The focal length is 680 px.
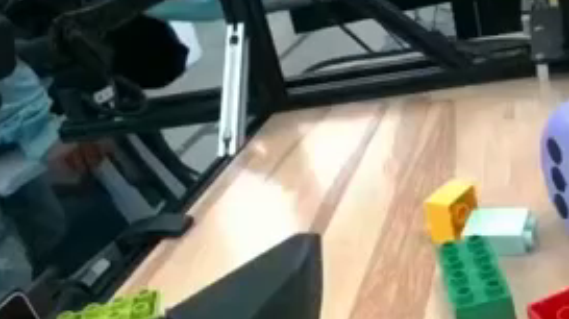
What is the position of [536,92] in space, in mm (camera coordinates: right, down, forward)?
(248, -66, 636)

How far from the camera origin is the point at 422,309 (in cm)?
38.3

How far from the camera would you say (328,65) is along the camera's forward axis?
0.87 m

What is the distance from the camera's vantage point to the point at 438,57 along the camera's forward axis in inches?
27.77

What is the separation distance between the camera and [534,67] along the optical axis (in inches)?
26.46

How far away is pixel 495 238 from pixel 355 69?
0.43 meters

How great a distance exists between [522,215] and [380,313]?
10.8cm

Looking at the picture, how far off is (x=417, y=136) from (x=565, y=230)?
0.23 m

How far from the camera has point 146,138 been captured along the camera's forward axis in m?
0.90

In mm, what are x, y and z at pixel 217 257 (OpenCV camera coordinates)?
(-45, 71, 516)

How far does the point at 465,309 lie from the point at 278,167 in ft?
1.06

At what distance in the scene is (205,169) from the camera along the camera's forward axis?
2.302 ft

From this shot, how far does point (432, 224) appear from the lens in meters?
0.44

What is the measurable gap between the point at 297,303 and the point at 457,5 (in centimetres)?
106.4

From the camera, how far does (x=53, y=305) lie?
510mm

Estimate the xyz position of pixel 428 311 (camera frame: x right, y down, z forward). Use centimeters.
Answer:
(8.2, 8.6, 37.9)

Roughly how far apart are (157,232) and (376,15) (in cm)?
31.4

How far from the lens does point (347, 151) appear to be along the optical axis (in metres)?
0.63
